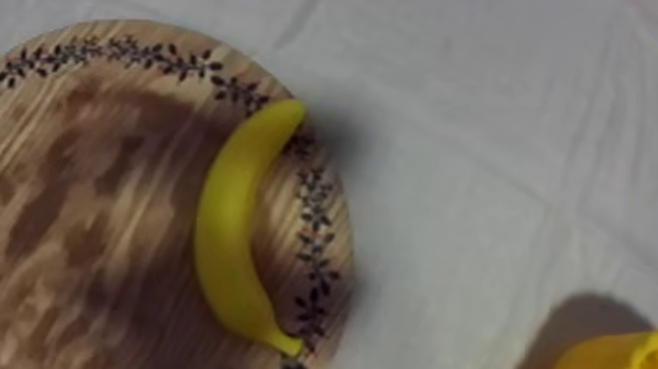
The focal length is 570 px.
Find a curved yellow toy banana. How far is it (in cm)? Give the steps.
Position in the image: (236, 232)
Edges: (248, 338), (249, 117)
Span in pixels = √((249 − 248)² + (338 − 117)²) = 221 px
Real span ≈ 12.8 cm
Depth = focal length × real span / span in pixels = 570 × 12.8 / 221 = 33.0 cm
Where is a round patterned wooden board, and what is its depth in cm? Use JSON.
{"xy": [40, 246], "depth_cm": 33.8}
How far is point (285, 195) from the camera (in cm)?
34.2
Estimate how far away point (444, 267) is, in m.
0.36
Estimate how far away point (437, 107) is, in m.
0.36
